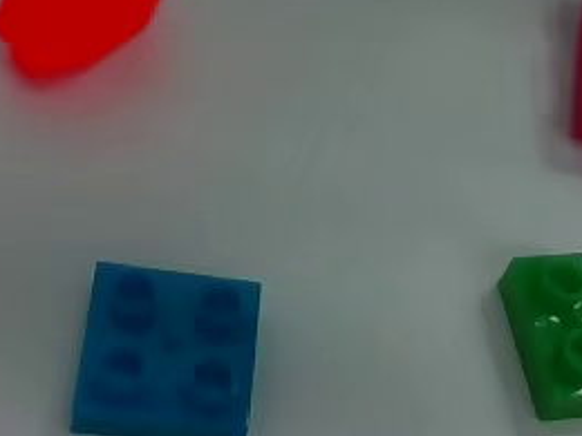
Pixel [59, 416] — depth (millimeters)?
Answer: 247
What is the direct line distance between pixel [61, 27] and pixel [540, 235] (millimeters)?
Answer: 108
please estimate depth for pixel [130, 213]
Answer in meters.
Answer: 0.275
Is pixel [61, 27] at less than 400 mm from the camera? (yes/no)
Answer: yes
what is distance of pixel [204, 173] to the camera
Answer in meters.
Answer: 0.283
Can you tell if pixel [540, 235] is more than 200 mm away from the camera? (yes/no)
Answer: yes
